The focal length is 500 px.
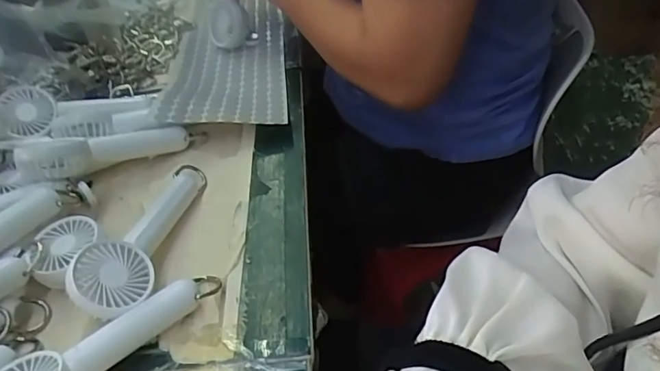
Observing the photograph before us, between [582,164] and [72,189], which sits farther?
[582,164]

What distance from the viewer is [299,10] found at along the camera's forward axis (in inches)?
21.01

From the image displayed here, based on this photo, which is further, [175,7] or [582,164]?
[582,164]

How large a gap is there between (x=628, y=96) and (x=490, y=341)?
1609mm

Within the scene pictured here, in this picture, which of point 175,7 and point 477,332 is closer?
point 477,332

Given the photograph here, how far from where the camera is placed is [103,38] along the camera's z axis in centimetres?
61.7

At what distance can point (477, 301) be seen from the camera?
289mm

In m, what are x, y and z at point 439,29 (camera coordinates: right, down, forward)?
(0.092, -0.131, 0.420)

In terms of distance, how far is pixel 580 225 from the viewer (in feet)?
1.010

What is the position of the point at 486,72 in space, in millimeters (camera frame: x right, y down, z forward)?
(167, -121, 532)

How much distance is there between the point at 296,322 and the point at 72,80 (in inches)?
15.91

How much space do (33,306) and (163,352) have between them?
118 millimetres

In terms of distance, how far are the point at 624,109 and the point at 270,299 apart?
1.531 metres

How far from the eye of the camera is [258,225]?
0.427m

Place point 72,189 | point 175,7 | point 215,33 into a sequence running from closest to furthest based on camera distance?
point 72,189, point 215,33, point 175,7

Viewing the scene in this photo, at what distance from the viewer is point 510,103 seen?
22.55 inches

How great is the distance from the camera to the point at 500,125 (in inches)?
23.03

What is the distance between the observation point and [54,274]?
37.1 cm

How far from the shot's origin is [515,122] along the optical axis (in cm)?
58.7

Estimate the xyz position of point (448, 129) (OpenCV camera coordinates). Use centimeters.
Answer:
(13.8, -6.5, 58.0)

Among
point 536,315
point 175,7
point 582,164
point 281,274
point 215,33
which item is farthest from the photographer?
point 582,164

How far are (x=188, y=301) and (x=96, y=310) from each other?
60 mm

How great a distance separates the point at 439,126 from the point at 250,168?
0.770 feet
